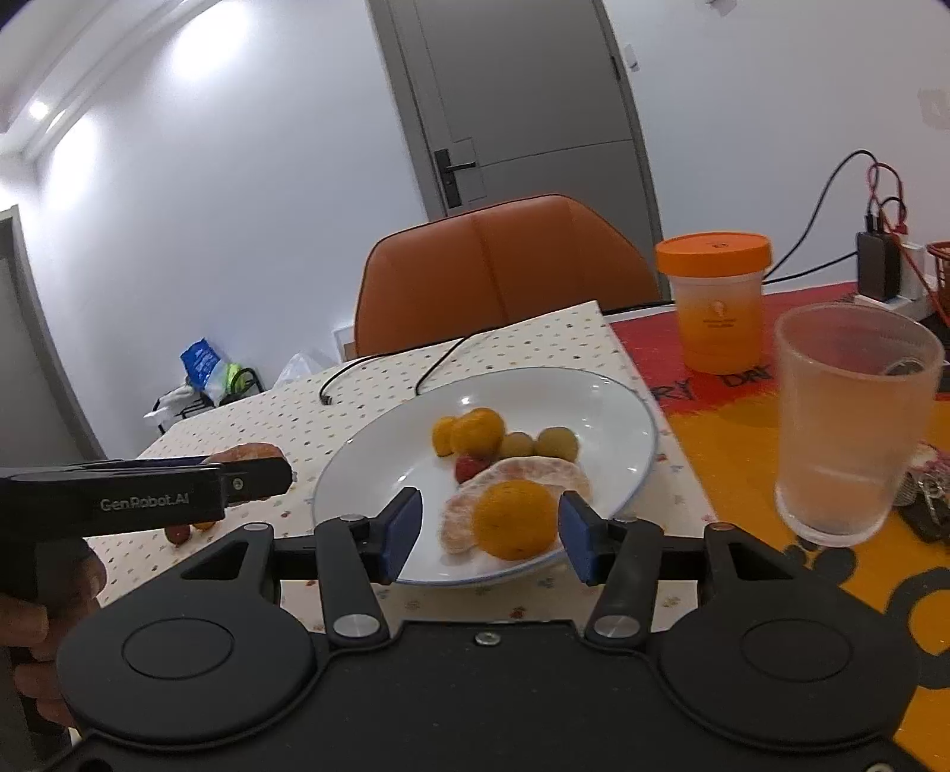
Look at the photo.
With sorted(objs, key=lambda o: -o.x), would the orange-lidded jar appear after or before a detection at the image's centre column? before
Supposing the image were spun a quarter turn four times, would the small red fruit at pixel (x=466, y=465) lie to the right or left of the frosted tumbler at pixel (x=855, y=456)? left
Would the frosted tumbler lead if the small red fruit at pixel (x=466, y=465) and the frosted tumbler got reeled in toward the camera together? yes
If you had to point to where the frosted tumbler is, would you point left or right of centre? right
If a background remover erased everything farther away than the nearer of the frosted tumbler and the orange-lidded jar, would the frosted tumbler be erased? no
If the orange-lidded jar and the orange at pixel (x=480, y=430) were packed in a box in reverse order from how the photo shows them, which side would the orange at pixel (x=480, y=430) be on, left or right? right
